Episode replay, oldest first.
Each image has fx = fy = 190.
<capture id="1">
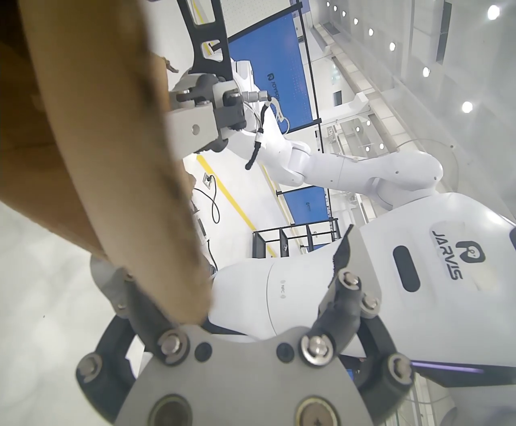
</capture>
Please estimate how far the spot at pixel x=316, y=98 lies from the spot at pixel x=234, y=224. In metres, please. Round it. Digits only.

2.2

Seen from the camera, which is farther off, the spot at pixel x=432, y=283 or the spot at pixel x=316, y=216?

spot at pixel x=316, y=216

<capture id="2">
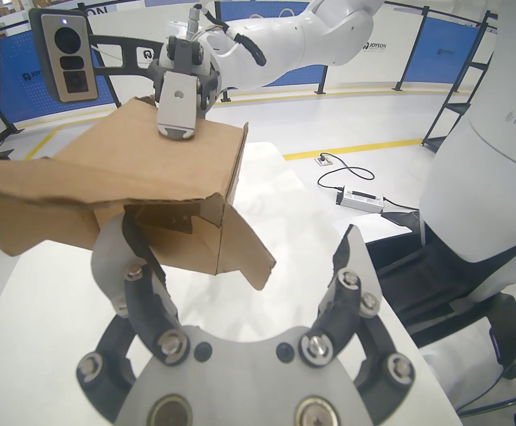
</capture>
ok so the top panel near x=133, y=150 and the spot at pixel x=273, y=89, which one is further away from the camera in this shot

spot at pixel x=273, y=89

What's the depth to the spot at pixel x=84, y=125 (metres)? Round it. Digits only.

2.4

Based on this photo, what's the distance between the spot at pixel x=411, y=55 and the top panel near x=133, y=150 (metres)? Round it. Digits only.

4.4

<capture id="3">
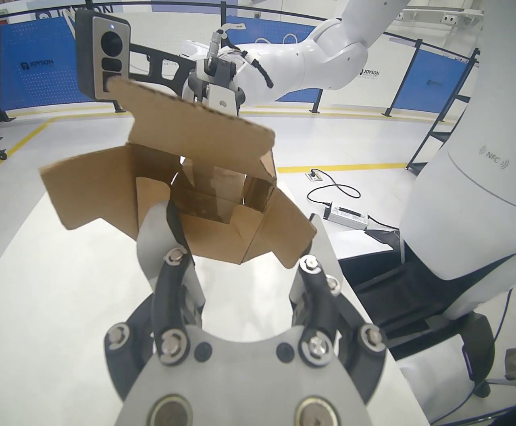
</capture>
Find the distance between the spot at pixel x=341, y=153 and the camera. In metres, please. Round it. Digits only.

2.1

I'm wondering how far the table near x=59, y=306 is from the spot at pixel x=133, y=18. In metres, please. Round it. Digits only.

3.0

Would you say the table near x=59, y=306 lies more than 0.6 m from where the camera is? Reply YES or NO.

NO

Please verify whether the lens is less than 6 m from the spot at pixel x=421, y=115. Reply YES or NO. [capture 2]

YES

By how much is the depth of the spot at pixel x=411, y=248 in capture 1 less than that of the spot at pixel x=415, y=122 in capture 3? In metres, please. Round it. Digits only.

2.8

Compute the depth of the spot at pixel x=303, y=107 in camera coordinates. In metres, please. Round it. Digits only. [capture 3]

3.2

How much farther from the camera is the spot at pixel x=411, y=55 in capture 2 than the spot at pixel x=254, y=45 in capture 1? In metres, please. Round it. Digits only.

0.4

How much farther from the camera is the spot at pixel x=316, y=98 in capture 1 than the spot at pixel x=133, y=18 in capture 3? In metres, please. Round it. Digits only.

0.8

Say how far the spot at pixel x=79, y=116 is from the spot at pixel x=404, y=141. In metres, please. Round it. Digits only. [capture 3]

4.4

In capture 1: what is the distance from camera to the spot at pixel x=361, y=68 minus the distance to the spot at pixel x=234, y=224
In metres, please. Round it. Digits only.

2.8

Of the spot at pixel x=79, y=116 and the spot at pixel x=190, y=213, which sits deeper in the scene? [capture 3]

spot at pixel x=79, y=116

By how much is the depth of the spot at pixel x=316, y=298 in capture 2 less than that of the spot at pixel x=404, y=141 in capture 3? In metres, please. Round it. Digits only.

2.2

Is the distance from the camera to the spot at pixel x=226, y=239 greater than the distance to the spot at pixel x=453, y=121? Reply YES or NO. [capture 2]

NO

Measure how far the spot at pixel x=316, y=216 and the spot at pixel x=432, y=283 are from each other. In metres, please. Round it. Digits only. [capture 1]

4.7

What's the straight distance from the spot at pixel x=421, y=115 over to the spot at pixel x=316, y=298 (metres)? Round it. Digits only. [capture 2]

3.3

